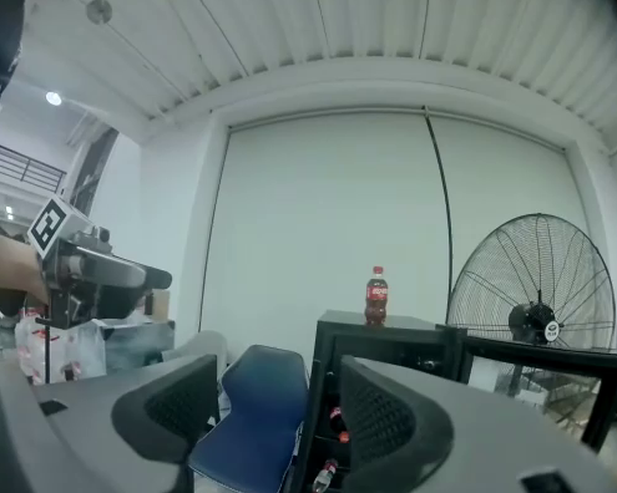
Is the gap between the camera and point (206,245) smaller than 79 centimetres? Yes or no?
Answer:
No.
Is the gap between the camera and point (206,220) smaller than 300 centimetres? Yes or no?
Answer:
Yes.
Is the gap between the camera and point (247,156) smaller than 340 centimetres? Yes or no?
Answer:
Yes.
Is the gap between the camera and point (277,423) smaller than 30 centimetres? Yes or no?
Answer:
No.
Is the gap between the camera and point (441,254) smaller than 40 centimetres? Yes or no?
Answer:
No.
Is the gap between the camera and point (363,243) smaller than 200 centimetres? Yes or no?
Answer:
Yes.
